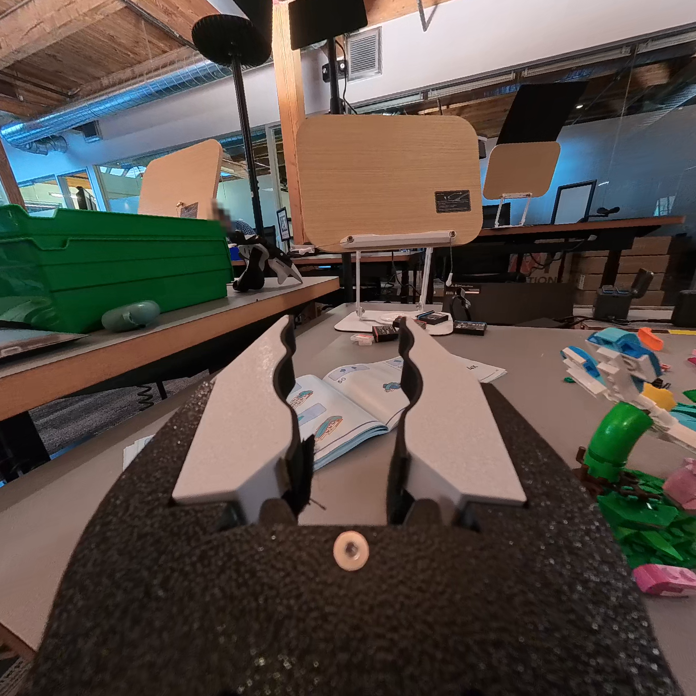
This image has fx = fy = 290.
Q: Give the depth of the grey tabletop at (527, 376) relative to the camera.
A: 34.8 cm
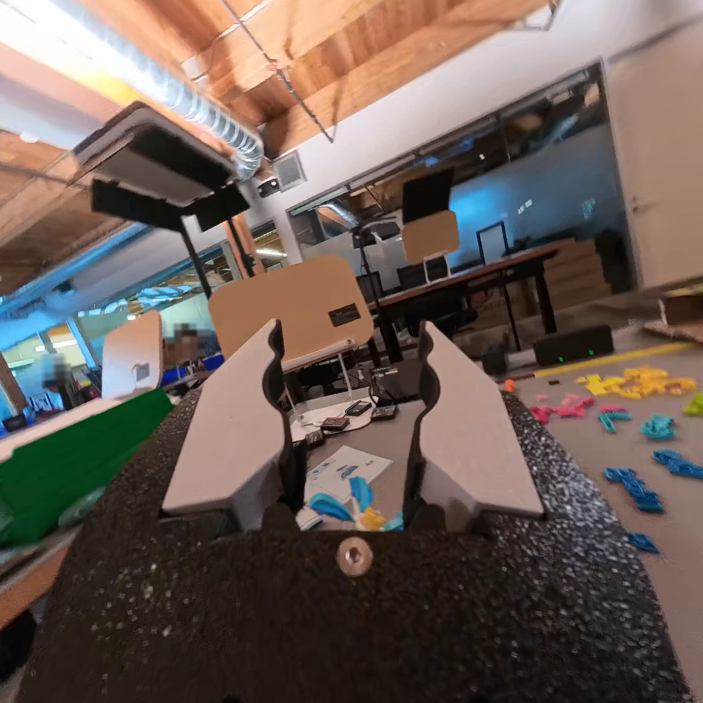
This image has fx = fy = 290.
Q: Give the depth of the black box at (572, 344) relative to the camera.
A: 57.8 cm
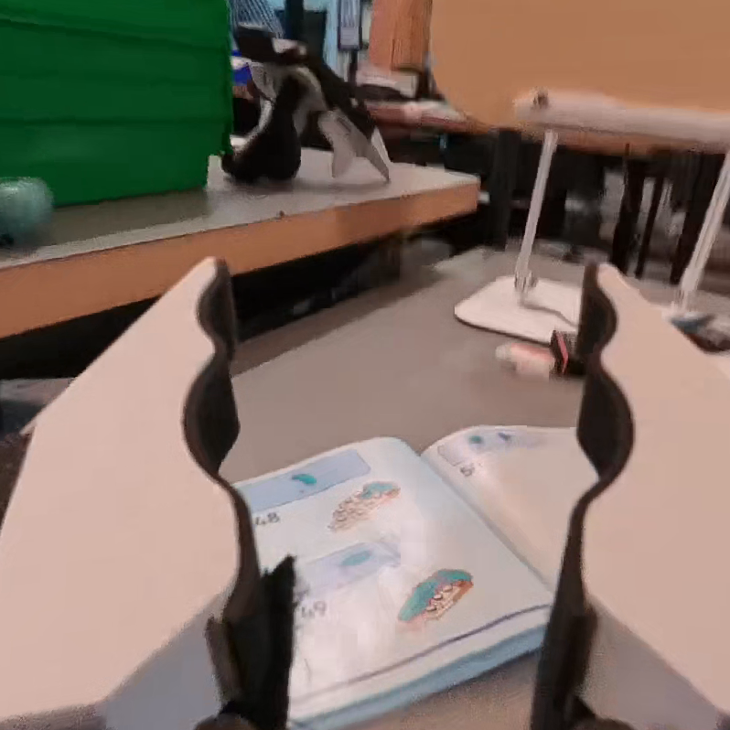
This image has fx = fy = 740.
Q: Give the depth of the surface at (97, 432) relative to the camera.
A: 9.4 cm
